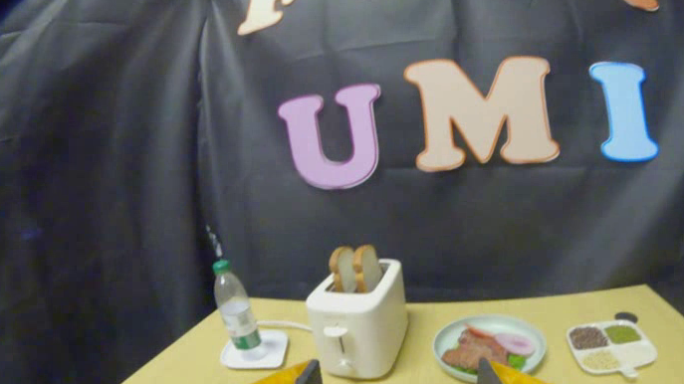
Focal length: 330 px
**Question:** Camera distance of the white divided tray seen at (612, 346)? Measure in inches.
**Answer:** roughly 13.6 in

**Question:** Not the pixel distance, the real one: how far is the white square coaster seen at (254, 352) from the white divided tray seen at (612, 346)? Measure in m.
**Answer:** roughly 0.675 m

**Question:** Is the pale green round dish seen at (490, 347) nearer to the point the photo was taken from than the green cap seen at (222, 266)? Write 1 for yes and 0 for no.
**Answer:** 1

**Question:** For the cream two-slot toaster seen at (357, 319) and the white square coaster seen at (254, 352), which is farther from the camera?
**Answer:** the white square coaster

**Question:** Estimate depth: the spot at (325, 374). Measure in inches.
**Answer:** roughly 19.0 in

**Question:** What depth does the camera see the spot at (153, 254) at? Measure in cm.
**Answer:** roughly 96.1 cm

